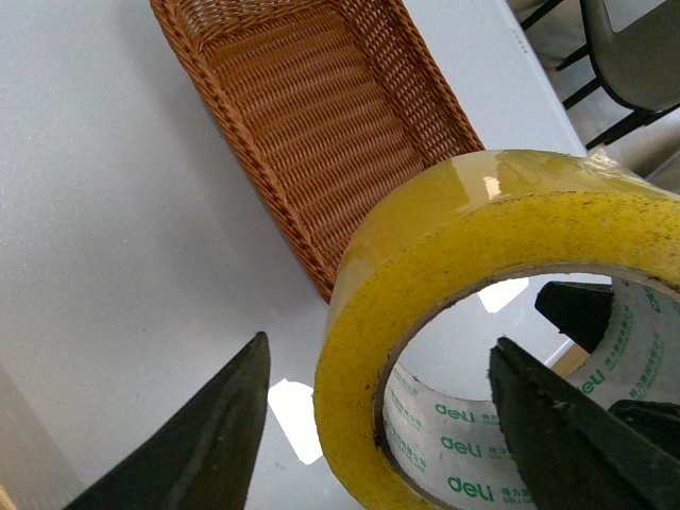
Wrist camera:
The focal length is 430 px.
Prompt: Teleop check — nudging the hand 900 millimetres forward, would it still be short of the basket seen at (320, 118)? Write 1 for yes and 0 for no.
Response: 0

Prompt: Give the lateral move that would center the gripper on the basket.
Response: Just about 28 millimetres left.

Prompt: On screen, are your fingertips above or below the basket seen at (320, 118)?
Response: The fingertips appear below the basket seen at (320, 118) in the image.

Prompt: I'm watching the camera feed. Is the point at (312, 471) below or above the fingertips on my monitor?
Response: The point at (312, 471) appears below the fingertips in the frame.

